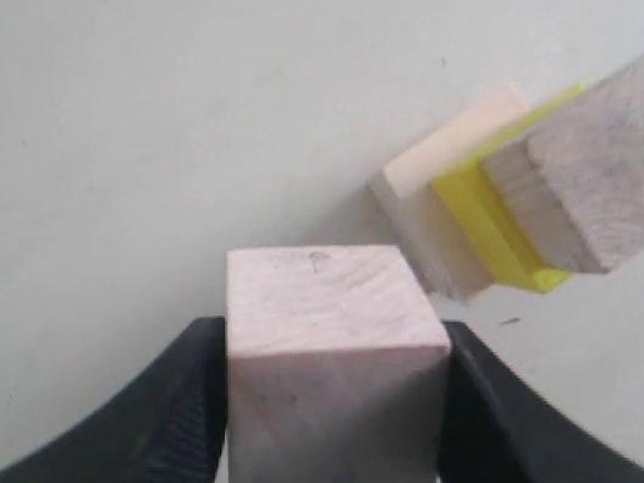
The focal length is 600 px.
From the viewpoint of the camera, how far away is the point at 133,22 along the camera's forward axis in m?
0.366

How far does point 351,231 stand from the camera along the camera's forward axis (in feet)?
1.221

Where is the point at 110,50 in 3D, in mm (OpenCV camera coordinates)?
(-129, -117, 366)

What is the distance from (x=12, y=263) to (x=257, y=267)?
0.976 ft

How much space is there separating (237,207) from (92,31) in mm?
139

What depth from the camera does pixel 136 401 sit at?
0.086m

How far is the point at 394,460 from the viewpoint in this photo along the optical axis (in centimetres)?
7.3

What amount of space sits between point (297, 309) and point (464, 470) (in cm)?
4.6

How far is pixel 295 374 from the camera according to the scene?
0.308ft

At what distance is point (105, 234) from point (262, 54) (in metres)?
0.146

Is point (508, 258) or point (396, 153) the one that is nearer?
point (508, 258)

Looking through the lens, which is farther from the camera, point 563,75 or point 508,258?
point 563,75

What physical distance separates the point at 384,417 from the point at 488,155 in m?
0.157

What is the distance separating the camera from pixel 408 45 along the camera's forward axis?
1.213ft

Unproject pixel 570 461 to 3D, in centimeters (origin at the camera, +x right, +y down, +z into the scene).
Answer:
(3.0, 2.6, 7.4)

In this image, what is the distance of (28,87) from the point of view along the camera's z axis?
365mm

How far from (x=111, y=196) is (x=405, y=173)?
185 mm

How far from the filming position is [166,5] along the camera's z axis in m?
0.366

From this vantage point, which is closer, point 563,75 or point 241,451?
point 241,451

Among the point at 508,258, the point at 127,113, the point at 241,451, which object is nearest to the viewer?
the point at 241,451

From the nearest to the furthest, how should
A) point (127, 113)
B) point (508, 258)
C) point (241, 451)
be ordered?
1. point (241, 451)
2. point (508, 258)
3. point (127, 113)

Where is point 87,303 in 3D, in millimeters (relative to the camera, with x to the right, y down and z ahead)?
(-141, 37, 369)

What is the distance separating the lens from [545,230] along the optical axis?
0.691 feet
